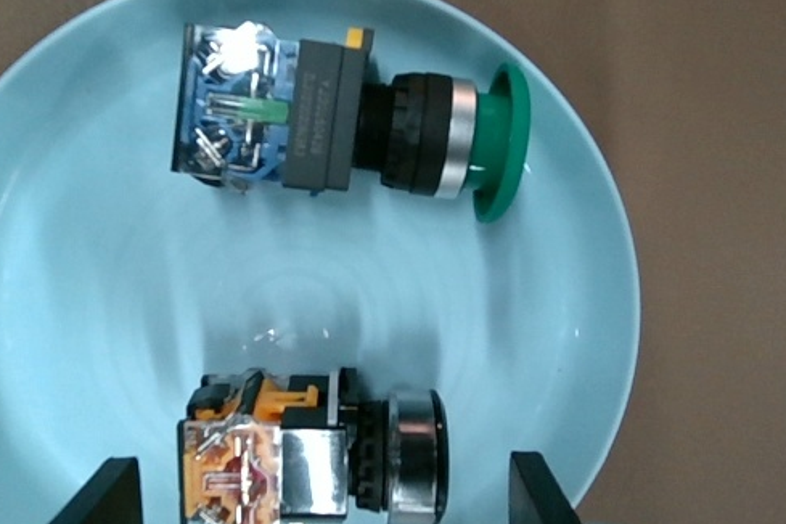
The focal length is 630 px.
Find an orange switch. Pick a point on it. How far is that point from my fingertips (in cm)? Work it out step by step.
Where the fingertips would meet: pixel (329, 467), depth ≈ 16.4 cm
Orange switch: pixel (315, 458), depth ≈ 15.4 cm
Forward = object depth - fingertip depth = 15.4 - 16.4 = -1.0 cm
Right of the fingertips ≈ -0.3 cm
Down from the fingertips ≈ -0.6 cm
Distance = √(forward² + right² + down²) = √((-1.0)² + (-0.3)² + (-0.6)²) = 1.2 cm
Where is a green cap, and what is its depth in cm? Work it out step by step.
Location: (502, 142)
Edges: (487, 223), (511, 65)
Span in pixels = √((511 - 487)² + (223 - 65)²) = 160 px
True span ≈ 3.7 cm
Depth = focal length · true span / span in pixels = 630 · 3.7 / 160 = 14.6 cm
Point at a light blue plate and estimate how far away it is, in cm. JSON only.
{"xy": [12, 161], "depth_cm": 15.5}
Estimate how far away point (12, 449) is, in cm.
17.1
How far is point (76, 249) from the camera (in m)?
0.167
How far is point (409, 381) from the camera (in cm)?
18.3
